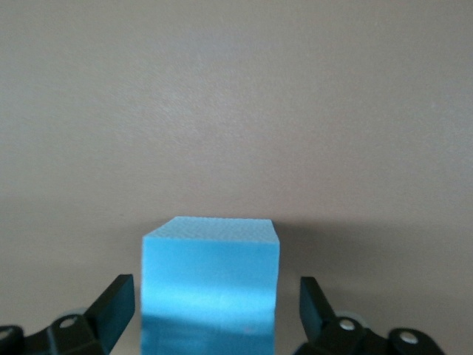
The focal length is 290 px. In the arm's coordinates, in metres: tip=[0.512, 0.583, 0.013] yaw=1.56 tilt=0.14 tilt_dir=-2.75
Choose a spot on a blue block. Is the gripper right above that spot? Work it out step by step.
Blue block: at (211, 285)
Where the gripper would land: (219, 282)
Error right in the picture: about 0.002 m
Error up in the picture: about 0.012 m
Picture right, in the arm's axes = (cos(yaw), sin(yaw)) = (cos(1.56), sin(1.56)) = (0.011, 1.000)
Picture up, in the arm's axes = (-sin(yaw), cos(yaw)) = (-1.000, 0.011)
Move = error right * picture right + error up * picture up = 0.002 * (0.011, 1.000) + 0.012 * (-1.000, 0.011) = (-0.012, 0.002) m
Goal = tip + move = (0.512, 0.583) + (-0.012, 0.002) = (0.500, 0.585) m
Distance to move = sqrt((-0.012)^2 + 0.002^2) = 0.012 m
Lined up (within 0.02 m)? 0.012 < 0.02, so yes
